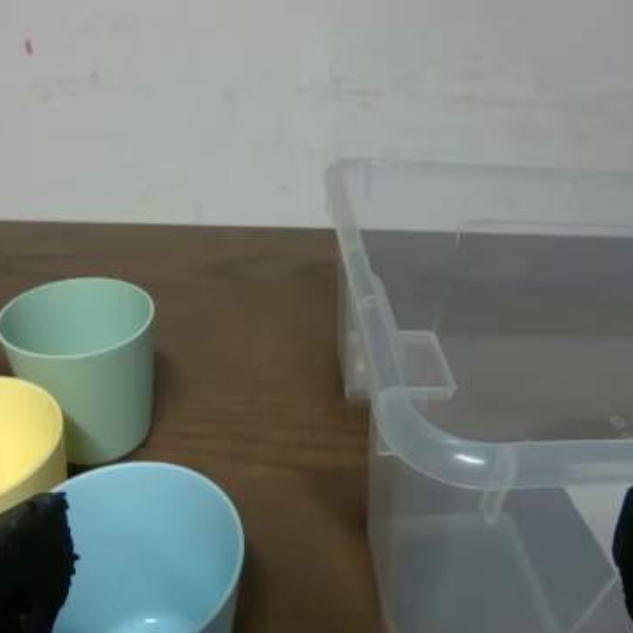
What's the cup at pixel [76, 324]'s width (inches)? Somewhere near 2.6 inches.
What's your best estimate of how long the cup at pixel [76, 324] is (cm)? Probably 9.9 centimeters.
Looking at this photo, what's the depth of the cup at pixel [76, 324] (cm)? I'd say 32.5 centimeters.
